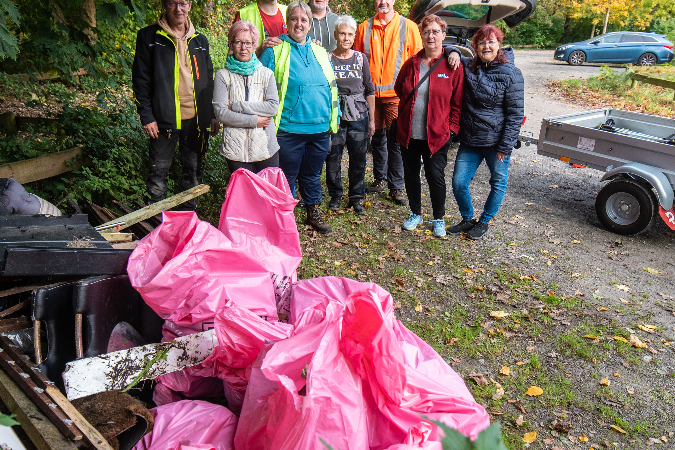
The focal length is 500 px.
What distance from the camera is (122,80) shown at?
7891 millimetres

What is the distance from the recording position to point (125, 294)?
258 centimetres

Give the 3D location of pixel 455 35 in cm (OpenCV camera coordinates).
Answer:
(213, -341, 917)

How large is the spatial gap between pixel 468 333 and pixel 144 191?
10.8 ft

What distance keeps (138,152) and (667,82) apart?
11.0 m

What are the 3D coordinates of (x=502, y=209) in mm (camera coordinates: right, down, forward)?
(2003, -181, 6107)

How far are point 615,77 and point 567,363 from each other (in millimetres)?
12702

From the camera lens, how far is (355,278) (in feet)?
14.0

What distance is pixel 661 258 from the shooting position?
493cm

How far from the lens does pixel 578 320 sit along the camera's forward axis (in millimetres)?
3847

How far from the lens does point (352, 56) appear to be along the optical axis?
16.7ft

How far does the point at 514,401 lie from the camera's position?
117 inches

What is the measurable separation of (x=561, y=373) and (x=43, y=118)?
232 inches

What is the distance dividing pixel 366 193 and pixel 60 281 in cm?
425

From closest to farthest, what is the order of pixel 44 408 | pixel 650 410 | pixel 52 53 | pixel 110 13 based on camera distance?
pixel 44 408, pixel 650 410, pixel 110 13, pixel 52 53

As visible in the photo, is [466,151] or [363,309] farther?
[466,151]

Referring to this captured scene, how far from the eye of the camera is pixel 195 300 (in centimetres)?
247

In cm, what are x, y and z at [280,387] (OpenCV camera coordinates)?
(-21, 60, 182)

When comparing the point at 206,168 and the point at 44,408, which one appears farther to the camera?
the point at 206,168

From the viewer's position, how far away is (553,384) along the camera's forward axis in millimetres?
3130

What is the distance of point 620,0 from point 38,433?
28.2 meters

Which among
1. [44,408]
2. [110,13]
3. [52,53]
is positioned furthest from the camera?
[52,53]
